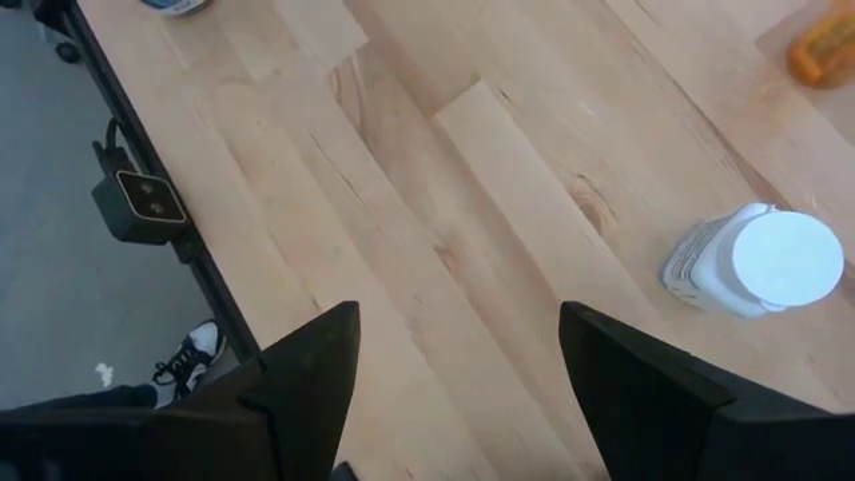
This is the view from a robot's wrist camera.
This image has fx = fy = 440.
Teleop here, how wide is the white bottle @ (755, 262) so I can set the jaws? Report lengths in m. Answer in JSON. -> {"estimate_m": 0.048}
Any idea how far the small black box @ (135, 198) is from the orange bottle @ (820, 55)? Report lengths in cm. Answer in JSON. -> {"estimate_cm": 42.9}
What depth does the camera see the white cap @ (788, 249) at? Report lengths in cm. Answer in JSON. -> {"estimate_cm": 17.5}
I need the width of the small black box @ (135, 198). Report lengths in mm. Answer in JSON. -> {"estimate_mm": 54}
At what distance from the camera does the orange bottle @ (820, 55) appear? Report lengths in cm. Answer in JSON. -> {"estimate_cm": 23.4}
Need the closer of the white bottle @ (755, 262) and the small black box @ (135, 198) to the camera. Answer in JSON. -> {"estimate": "white bottle"}
